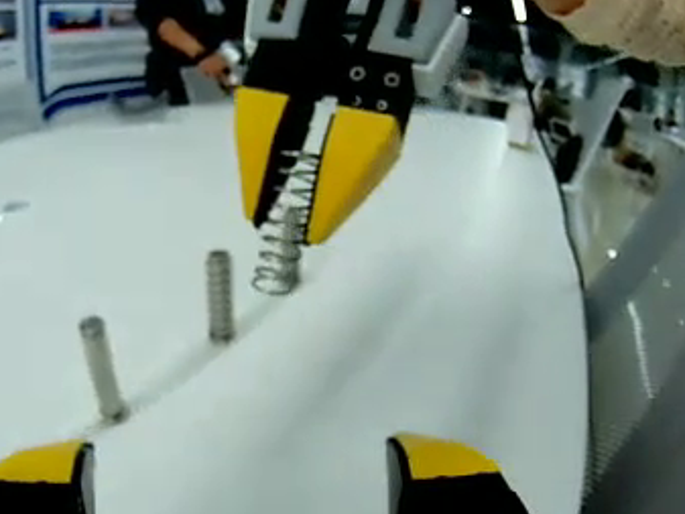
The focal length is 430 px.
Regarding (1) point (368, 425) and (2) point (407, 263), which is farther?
(2) point (407, 263)

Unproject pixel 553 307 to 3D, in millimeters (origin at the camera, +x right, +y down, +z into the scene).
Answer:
(178, 42, 327)

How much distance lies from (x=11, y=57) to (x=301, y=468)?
2327 mm

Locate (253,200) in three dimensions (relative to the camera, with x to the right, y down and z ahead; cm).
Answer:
(-3.0, -1.9, 14.3)

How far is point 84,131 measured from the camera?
0.88m

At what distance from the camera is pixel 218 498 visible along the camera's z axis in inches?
6.09

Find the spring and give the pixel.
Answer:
[281, 254]

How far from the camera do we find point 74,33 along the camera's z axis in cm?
178.7

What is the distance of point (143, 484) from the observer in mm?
152

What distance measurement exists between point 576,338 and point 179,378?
0.28m

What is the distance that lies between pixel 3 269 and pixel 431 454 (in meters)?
0.36

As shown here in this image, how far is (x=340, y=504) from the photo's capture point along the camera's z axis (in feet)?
0.53

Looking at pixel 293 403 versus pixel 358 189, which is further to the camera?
pixel 293 403

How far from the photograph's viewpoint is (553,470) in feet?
0.60

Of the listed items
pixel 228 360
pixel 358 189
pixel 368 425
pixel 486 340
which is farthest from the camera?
pixel 486 340

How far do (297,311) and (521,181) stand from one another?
55.2cm

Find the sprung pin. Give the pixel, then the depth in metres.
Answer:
(220,295), 0.238 metres

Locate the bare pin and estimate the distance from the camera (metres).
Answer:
(100, 364), 0.163 metres

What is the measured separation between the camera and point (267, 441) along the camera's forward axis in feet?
0.62

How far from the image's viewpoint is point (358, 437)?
0.20m
